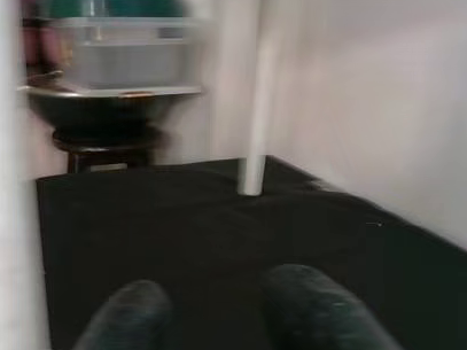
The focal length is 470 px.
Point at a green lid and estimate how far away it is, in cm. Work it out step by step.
Location: (88, 4)
Endpoints: (44, 4), (185, 3)
Span in the image = sqrt((185 - 44)^2 + (4 - 3)^2) = 141 px
True span: about 27.7 cm
Depth = focal length * true span / span in the image = 470 * 27.7 / 141 = 92.3 cm
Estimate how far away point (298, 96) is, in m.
0.792
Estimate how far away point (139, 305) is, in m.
0.084
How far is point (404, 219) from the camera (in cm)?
65.9
